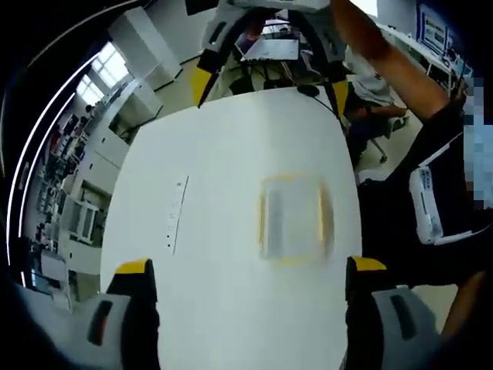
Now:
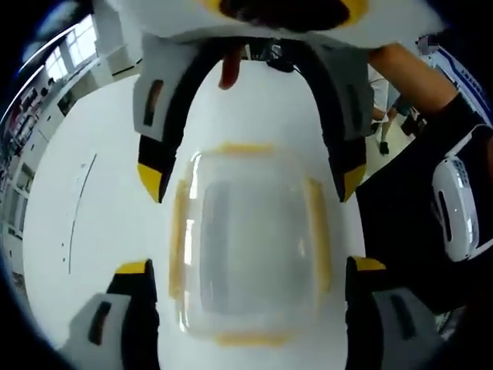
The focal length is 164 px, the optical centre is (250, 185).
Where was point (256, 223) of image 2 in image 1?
[297, 211]
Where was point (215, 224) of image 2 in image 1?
[276, 212]
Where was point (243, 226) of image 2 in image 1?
[290, 212]
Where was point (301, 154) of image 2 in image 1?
[323, 169]
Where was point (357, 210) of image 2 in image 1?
[358, 202]
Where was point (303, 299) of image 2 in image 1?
[321, 253]
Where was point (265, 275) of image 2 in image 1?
[301, 237]
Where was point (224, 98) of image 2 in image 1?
[273, 131]
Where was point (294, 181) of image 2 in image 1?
[318, 187]
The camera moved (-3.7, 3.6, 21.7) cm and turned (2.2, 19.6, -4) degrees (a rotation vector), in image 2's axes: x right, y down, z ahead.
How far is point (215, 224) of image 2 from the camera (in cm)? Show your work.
In image 1: (276, 212)
Lens distortion: small
Corrected for the turn = (276, 212) rotated by (-2.2, -19.6, 4) degrees = (217, 219)
Shift in y = 219 - 224 = -5 px, too small to triangulate
Estimated depth ≈ 22.1 cm
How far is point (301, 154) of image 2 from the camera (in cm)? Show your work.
In image 1: (323, 169)
Lens distortion: too large to triangulate
Estimated depth ≈ 28.6 cm
